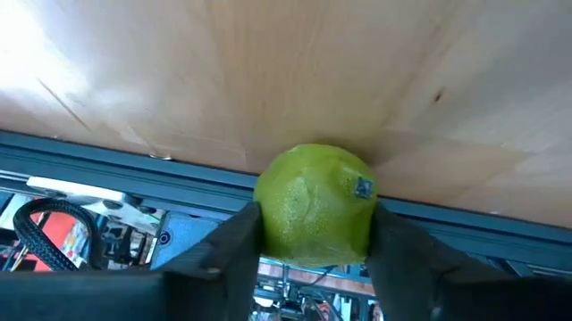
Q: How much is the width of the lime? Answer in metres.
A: 0.041 m
